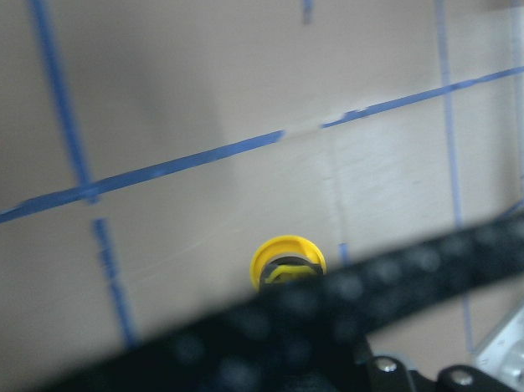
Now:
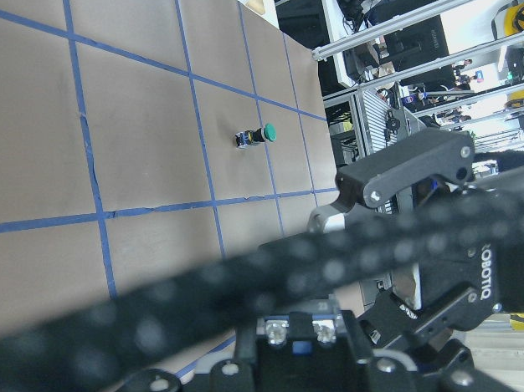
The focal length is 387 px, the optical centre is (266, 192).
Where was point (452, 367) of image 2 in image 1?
on the gripper
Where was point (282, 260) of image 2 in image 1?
moved
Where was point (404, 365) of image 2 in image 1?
on the gripper
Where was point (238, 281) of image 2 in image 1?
moved
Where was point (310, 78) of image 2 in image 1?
out of view
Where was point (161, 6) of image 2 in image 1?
out of view
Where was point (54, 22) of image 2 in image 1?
out of view
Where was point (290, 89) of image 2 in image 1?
out of view
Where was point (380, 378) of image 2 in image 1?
on the gripper
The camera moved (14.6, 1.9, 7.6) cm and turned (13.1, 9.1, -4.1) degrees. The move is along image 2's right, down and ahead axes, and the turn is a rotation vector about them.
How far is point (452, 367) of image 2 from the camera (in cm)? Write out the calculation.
Same point in image 1: it moves with the camera, so can't triangulate
Depth ≈ 10.4 cm
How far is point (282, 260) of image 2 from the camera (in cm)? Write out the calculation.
Same point in image 1: it moved, so can't triangulate
Depth ≈ 14.9 cm
